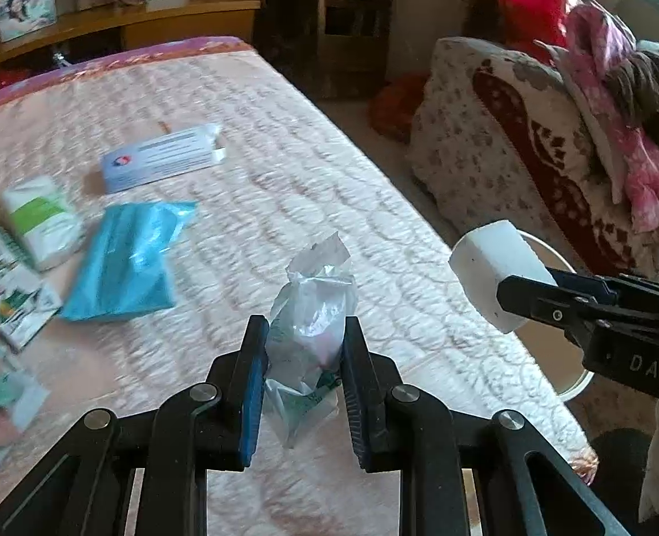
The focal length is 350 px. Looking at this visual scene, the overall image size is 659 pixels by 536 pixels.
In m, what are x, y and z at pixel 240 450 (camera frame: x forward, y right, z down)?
(0.065, -0.018, 0.038)

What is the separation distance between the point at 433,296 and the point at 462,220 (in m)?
0.749

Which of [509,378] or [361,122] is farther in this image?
[361,122]

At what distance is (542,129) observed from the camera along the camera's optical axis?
60.9 centimetres

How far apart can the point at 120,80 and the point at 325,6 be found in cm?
101.3

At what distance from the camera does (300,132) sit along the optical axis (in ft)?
1.247

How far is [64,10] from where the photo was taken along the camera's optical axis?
833mm

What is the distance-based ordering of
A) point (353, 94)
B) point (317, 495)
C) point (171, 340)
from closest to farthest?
point (317, 495) < point (171, 340) < point (353, 94)

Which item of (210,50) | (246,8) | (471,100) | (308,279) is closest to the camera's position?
(308,279)

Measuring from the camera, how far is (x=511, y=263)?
16.9cm

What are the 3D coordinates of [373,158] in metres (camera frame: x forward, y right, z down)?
(1.153, 0.154, -0.371)

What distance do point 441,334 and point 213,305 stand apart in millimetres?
163

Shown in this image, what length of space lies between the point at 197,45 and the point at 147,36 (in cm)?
73.0

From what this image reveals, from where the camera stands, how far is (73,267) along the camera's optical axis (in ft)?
0.724

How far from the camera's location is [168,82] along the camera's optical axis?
0.424 meters

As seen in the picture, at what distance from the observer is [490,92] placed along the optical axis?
0.662 meters

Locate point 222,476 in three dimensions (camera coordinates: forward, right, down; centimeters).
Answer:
(16.3, -5.6, 11.6)

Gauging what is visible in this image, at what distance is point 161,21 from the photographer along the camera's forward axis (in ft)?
3.095

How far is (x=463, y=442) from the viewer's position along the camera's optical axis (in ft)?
0.224

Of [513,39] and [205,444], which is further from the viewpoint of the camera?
[513,39]

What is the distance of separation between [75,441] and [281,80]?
528 mm

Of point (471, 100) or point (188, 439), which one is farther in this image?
point (471, 100)

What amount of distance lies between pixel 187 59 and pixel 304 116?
0.278 metres
